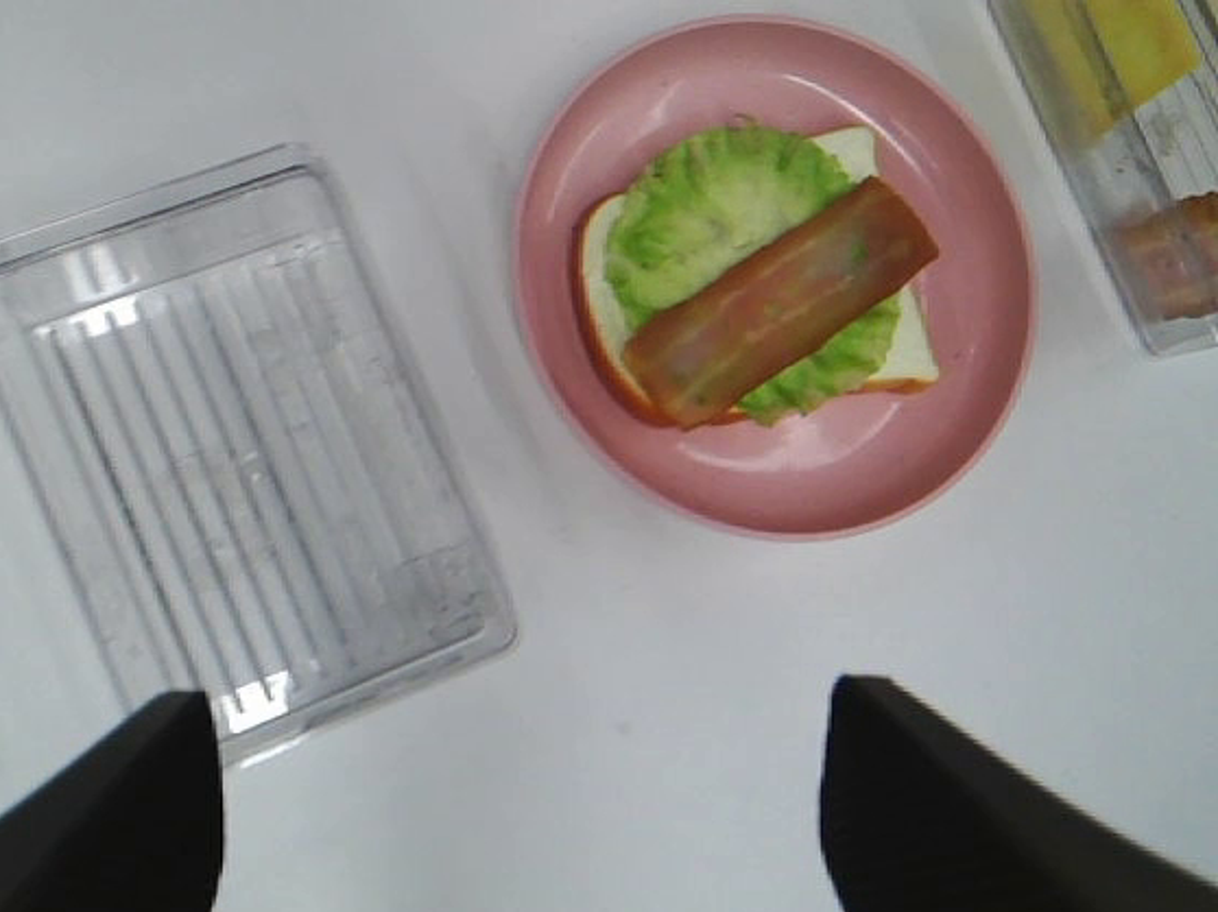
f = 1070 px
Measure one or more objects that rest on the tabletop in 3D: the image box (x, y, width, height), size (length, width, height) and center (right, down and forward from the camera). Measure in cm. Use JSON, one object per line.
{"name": "pink plate", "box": [515, 15, 520, 522], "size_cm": [20.6, 19.1, 3.0], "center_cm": [6.4, -7.0, 43.9]}

